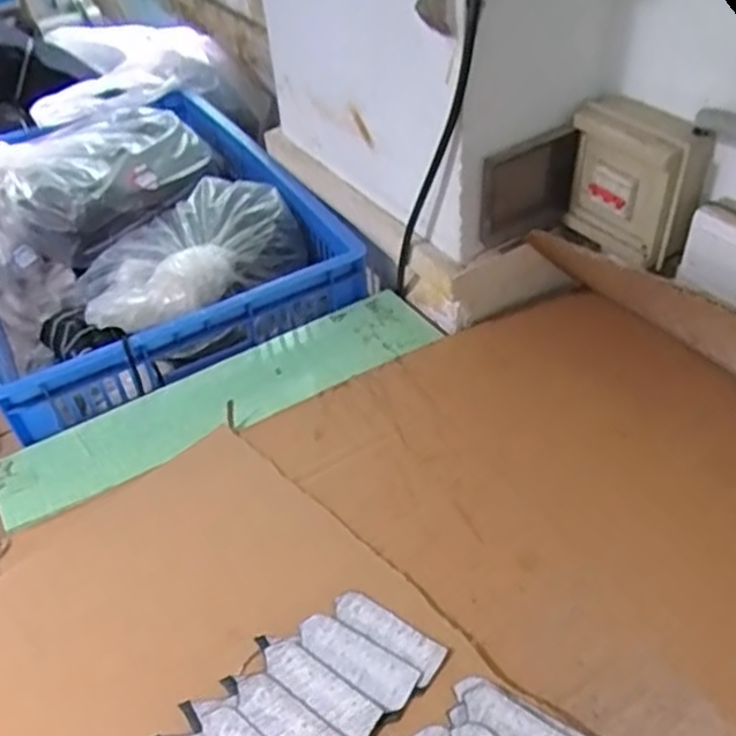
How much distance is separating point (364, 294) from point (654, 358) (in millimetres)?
369

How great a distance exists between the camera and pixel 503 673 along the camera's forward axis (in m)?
0.573

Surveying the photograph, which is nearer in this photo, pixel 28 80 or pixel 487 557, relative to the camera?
pixel 487 557

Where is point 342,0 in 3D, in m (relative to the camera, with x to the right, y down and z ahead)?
(-0.028, -0.413, 0.818)

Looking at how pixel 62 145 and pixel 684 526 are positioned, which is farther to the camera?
pixel 62 145

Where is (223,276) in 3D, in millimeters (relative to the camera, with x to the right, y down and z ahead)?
(-184, -116, 932)

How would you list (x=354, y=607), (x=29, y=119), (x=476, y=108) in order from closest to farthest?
(x=354, y=607) → (x=476, y=108) → (x=29, y=119)

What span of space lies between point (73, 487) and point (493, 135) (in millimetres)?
576

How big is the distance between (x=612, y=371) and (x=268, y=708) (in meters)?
0.519

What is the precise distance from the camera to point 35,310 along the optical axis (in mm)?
1106

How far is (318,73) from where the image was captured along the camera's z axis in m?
0.948

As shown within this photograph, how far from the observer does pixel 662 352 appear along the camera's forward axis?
2.826 ft

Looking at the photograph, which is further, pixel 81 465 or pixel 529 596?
pixel 81 465

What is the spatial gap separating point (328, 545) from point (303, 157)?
0.579 metres

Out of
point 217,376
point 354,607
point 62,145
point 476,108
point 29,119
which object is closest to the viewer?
point 354,607

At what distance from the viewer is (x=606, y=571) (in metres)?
0.640

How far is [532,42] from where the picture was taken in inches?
28.62

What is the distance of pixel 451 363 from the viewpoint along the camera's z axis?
0.841 metres

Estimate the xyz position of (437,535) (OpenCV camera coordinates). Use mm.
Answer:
(64, 155, 680)

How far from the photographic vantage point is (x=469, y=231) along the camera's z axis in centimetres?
81.3

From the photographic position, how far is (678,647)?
585 mm

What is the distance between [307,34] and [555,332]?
1.609 feet

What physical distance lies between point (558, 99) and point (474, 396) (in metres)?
0.338
